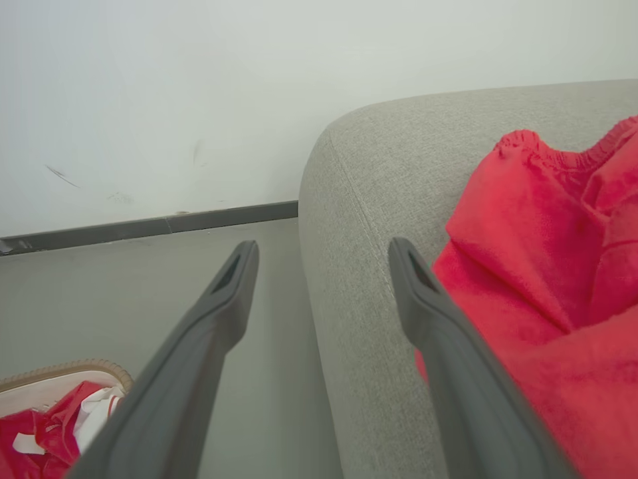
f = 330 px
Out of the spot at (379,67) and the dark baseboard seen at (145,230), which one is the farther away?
the dark baseboard seen at (145,230)
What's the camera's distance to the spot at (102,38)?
525 millimeters
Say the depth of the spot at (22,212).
685 millimeters
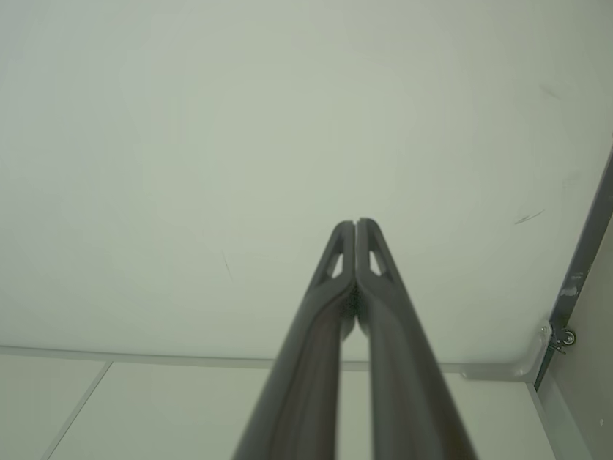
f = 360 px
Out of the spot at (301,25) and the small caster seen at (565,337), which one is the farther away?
the small caster seen at (565,337)
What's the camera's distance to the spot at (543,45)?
614 millimeters
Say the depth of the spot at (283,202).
806 millimeters
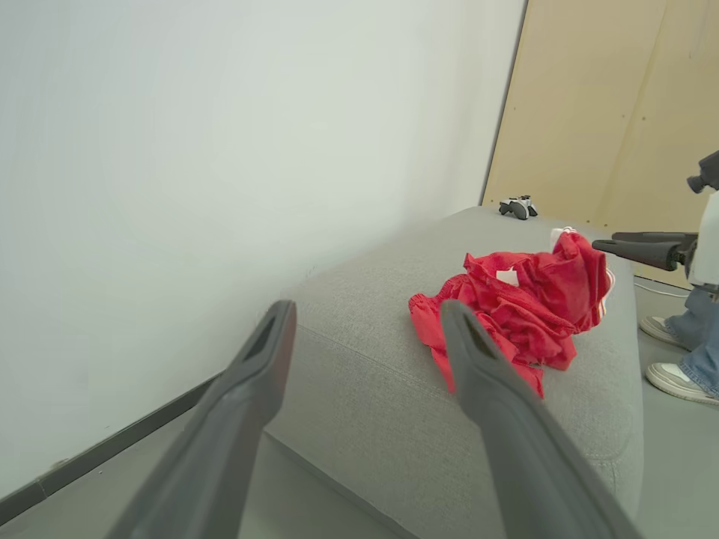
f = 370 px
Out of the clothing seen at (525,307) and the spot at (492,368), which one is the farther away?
the clothing seen at (525,307)
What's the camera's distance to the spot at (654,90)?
1677 millimeters
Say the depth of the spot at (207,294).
798 millimeters
